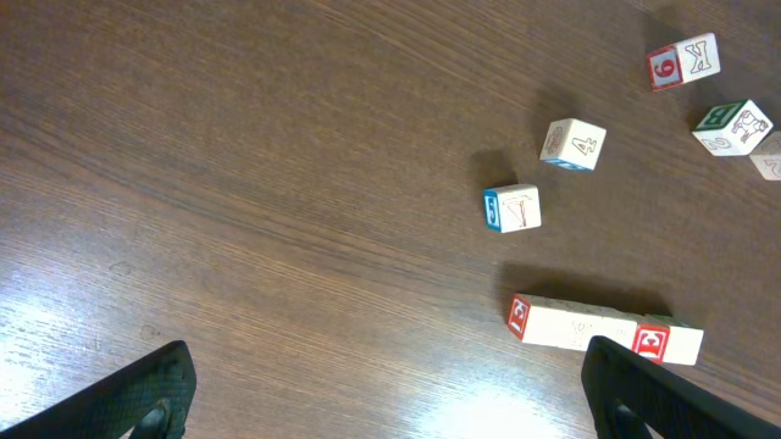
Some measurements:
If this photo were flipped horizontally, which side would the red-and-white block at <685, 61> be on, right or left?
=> Left.
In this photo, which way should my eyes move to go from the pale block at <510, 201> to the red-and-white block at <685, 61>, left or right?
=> Right.
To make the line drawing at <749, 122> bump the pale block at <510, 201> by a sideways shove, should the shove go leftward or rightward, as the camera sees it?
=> Leftward.
